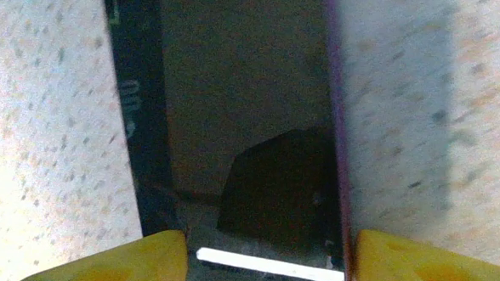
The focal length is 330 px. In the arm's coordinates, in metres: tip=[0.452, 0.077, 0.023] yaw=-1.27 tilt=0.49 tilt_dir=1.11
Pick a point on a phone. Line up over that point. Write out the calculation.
Phone: at (226, 65)
Spot straight below the gripper: (279, 234)
Offset right in the picture ≈ -0.016 m
Offset up in the picture ≈ 0.051 m
Picture right, in the arm's axes = (cos(yaw), sin(yaw)) = (cos(-1.27), sin(-1.27)) = (0.296, -0.955)
Picture up, in the arm's axes = (-sin(yaw), cos(yaw)) = (0.955, 0.296)
Move = offset right · picture right + offset up · picture up = -0.016 · (0.296, -0.955) + 0.051 · (0.955, 0.296) = (0.044, 0.030) m
Target = tip + move = (0.452, 0.077) + (0.044, 0.030) = (0.496, 0.107) m
Length of the move = √(0.044² + 0.030²) = 0.053 m
Lined up already (within 0.02 m)? 0.053 ≥ 0.02, so no
